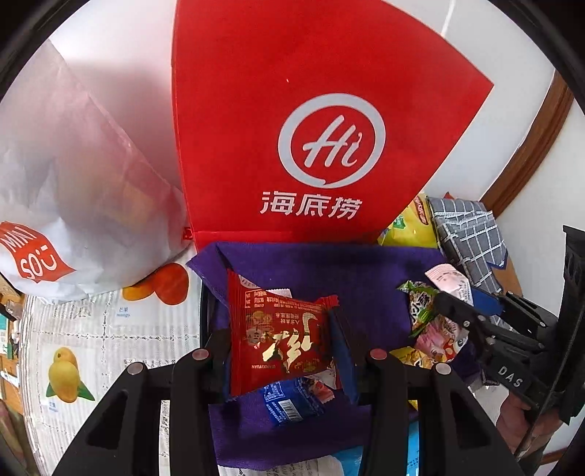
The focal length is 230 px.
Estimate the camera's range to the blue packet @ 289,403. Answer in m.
around 0.156 meters

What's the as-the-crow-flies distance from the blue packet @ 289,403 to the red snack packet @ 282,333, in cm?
around 11.0 centimeters

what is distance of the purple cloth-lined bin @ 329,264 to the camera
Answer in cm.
around 26.0 centimeters

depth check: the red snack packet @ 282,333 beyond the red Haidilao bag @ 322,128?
nope

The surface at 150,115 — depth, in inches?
around 6.9 inches

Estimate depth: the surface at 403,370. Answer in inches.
around 2.6 inches

